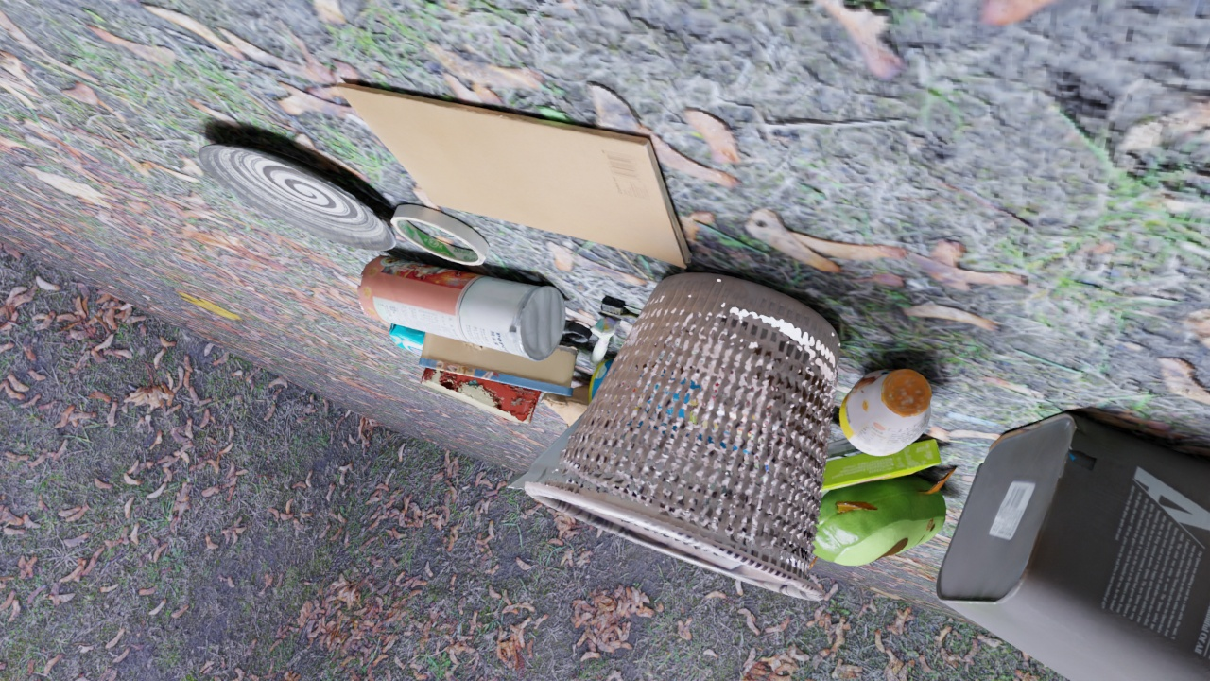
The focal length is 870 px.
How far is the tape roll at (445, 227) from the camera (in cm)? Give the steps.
Edges: (393, 214), (487, 254)
Real span across the view ≈ 9.0 cm
Span in the image = √((487 - 393)² + (254 - 214)²) = 102 px
Distance = focal length · real span / span in the image = 870 · 9.0 / 102 = 76.8 cm
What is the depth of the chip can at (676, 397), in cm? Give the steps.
Edges: (590, 394), (739, 447)
Real span across the view ≈ 16.7 cm
Span in the image = √((739 - 590)² + (447 - 394)²) = 158 px
Distance = focal length · real span / span in the image = 870 · 16.7 / 158 = 92.0 cm
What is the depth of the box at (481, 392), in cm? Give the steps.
Edges: (420, 381), (535, 407)
Real span across the view ≈ 17.5 cm
Span in the image = √((535 - 420)² + (407 - 381)²) = 118 px
Distance = focal length · real span / span in the image = 870 · 17.5 / 118 = 129.0 cm
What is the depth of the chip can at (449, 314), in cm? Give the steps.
Edges: (361, 278), (563, 329)
Real span across the view ≈ 20.5 cm
Span in the image = √((563 - 361)² + (329 - 278)²) = 208 px
Distance = focal length · real span / span in the image = 870 · 20.5 / 208 = 85.7 cm
